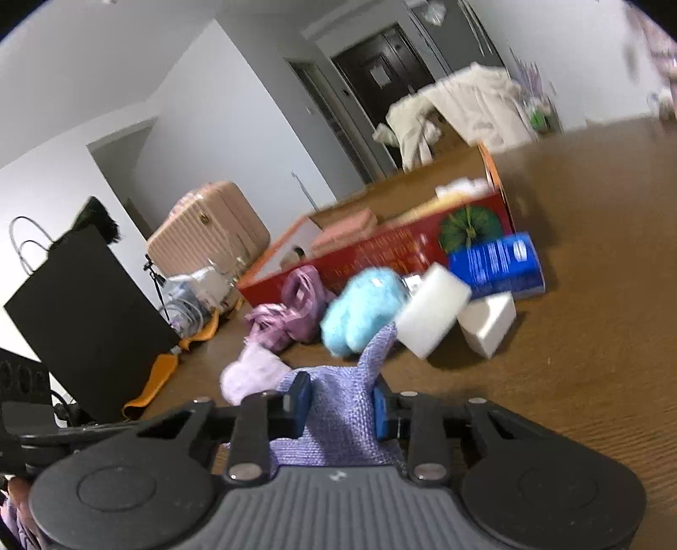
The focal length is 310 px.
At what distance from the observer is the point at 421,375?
0.703 feet

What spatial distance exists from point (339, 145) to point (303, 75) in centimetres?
112.1

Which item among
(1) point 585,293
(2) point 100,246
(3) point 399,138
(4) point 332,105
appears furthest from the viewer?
(4) point 332,105

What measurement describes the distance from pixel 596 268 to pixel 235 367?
0.331 meters

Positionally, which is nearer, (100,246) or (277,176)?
(100,246)

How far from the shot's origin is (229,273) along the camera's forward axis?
2.247 ft

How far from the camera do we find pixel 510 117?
31.12 inches

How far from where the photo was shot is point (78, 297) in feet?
1.401

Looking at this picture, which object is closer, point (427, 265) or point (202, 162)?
point (427, 265)

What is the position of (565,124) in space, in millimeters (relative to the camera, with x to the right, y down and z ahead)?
(1278, -1032, 1228)

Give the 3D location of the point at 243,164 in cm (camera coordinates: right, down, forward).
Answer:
(-98.9, -143.7, 288.6)

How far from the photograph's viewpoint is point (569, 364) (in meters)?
0.149

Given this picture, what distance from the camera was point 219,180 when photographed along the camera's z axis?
3073mm

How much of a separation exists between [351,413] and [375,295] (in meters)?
0.134

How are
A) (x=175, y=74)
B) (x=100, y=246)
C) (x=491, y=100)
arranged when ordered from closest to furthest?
(x=100, y=246) < (x=491, y=100) < (x=175, y=74)

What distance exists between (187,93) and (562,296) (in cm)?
364.3

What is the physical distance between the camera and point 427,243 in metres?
0.269

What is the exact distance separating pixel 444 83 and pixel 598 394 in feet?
3.796

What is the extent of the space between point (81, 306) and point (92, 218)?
172 millimetres

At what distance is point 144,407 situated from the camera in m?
0.452

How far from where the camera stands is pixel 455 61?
2034 mm

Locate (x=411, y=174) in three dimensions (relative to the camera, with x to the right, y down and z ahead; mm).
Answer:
(107, -199, 444)

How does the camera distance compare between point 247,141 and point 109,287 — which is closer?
point 109,287
